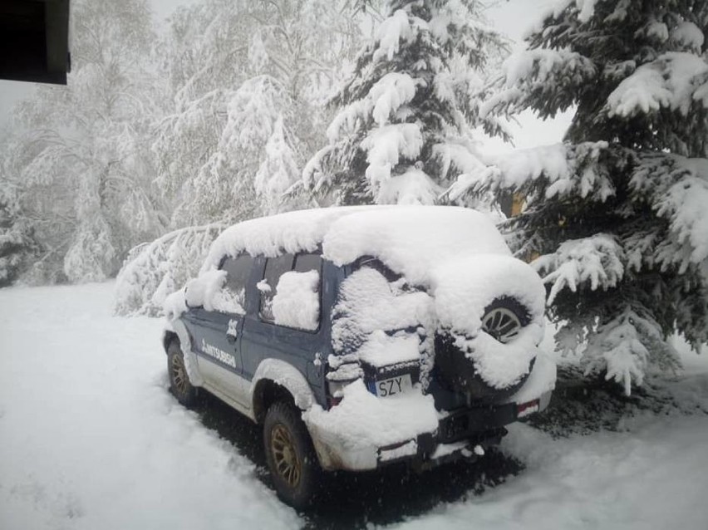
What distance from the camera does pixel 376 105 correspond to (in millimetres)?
6758

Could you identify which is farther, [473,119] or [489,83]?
[473,119]

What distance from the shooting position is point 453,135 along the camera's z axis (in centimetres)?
776

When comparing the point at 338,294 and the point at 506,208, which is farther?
the point at 506,208

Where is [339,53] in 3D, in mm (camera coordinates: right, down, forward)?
(-405, -5883, 12078)

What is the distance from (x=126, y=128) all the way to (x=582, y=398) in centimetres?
1754

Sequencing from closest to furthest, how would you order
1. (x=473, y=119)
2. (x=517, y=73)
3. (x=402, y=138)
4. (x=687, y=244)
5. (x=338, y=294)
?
(x=338, y=294), (x=687, y=244), (x=517, y=73), (x=402, y=138), (x=473, y=119)

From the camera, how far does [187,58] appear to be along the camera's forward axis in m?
12.3

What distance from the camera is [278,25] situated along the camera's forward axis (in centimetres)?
1179

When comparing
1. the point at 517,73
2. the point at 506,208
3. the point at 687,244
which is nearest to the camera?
the point at 687,244

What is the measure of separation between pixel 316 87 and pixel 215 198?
4047 mm

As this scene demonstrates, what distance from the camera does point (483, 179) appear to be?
4.37 metres

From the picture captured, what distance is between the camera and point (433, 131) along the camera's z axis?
24.9ft

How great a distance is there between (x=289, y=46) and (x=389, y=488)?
1154cm

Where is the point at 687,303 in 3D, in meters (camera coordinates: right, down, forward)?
(3.25, 0.38, 4.23)

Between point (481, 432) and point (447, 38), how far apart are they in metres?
6.48

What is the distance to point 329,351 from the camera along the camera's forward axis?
2.84 m

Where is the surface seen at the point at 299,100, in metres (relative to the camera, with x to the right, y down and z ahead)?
(-1.47, -4.44, 11.76)

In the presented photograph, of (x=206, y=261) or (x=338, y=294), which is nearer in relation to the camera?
(x=338, y=294)

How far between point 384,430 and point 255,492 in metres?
1.52

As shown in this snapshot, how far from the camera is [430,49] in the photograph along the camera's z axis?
7.28 metres

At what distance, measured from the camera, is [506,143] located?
851 cm

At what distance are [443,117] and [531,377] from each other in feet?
18.3
